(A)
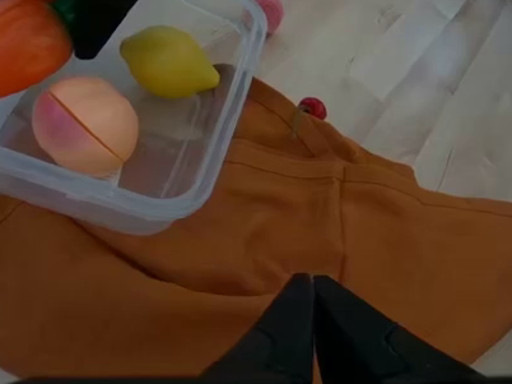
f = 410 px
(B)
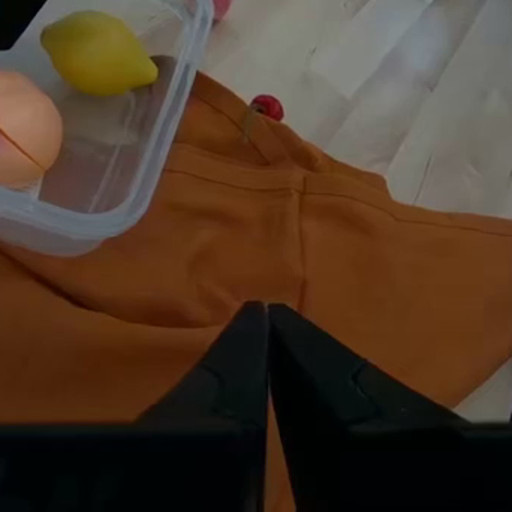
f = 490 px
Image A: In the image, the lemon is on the left.
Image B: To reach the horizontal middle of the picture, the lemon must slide right.
